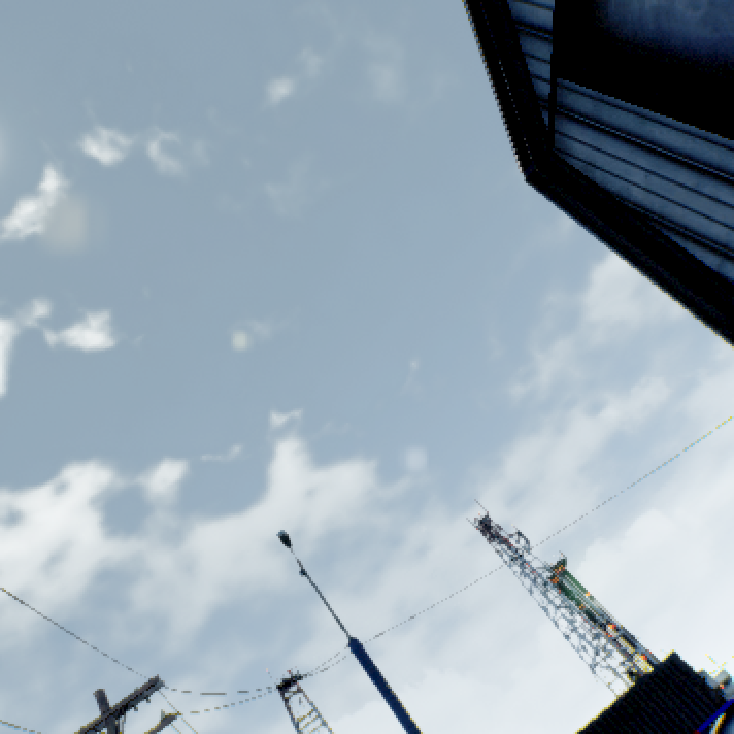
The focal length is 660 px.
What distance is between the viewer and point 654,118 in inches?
446

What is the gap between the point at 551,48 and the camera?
12.3 meters

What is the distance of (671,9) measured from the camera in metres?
10.7

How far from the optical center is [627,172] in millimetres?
12362

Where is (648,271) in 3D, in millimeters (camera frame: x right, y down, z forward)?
(5108, -1729, 12738)

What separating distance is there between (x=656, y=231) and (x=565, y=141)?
2.47 metres

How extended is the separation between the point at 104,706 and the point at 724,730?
13.0 meters

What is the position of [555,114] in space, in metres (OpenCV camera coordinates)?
(3.49, -4.75, 13.05)

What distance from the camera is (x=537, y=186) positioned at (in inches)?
550

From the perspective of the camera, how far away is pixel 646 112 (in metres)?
11.4

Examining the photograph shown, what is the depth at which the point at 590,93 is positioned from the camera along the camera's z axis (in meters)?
12.1

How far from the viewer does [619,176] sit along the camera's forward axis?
41.2 feet

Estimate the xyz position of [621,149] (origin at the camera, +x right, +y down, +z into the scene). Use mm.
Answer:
(4404, -3796, 12213)

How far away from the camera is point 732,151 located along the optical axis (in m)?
10.5
